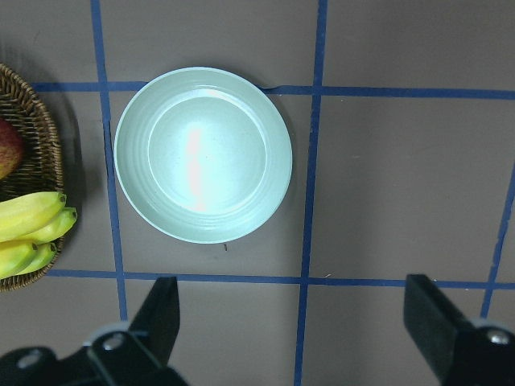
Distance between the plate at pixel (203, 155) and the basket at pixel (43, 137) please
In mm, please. 181 mm.
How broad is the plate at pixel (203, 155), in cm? 19.7 cm.
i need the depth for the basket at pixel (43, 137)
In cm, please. 42.4 cm.
